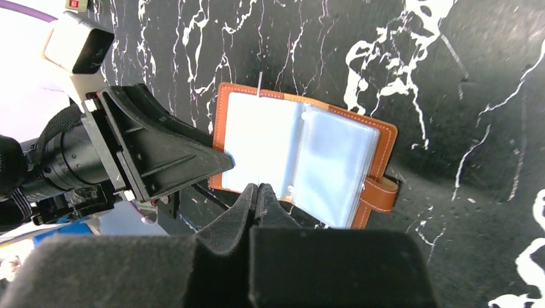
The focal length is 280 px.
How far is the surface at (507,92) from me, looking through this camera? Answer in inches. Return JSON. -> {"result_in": 6.2}
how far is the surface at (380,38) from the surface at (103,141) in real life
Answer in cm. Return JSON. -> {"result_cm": 22.5}
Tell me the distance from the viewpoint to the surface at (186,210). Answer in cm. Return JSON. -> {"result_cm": 42.6}
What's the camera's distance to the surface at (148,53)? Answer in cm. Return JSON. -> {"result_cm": 38.9}
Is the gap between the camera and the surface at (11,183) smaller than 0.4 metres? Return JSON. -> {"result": true}
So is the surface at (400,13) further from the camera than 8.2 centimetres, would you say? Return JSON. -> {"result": true}
